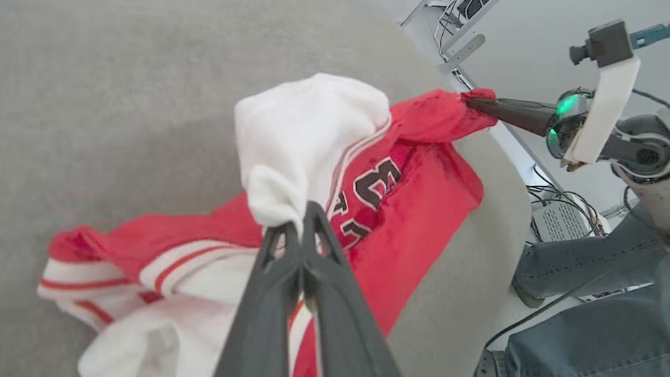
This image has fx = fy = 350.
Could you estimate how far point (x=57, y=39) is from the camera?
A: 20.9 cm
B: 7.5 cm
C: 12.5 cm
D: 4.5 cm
A
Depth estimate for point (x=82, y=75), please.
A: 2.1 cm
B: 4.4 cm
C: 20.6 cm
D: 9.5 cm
C
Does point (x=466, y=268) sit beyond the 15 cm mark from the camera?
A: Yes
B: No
A
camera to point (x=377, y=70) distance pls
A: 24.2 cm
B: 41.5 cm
B
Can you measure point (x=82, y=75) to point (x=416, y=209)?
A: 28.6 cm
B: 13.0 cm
A
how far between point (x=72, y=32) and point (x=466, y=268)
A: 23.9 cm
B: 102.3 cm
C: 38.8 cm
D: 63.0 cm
C
